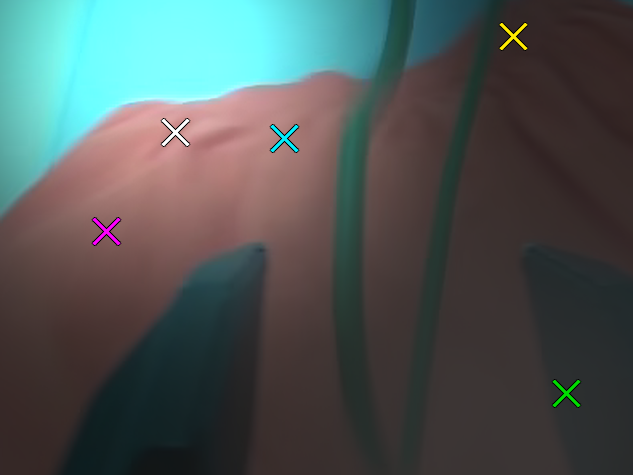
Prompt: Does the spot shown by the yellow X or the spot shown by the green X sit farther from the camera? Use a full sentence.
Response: Seen from the camera, of the spot shown by the yellow X and the spot shown by the green X the further one is the spot shown by the yellow X.

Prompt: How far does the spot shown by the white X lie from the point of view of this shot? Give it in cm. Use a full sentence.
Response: The estimated depth of the spot shown by the white X from the camera is 29.1 cm.

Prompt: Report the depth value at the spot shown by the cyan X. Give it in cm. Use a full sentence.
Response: Looking through the camera, the spot shown by the cyan X is about 28.1 cm away.

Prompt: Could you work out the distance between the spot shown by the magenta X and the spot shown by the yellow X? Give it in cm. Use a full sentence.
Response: As the crow flies, the spot shown by the magenta X to the spot shown by the yellow X is 19.8 cm.

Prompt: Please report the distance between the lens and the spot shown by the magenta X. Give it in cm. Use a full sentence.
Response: Along the camera's viewing axis, the spot shown by the magenta X is 25.8 cm out.

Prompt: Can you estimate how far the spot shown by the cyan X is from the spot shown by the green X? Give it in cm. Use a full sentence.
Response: A straight line from the spot shown by the green X to the spot shown by the cyan X would be 21.1 cm long.

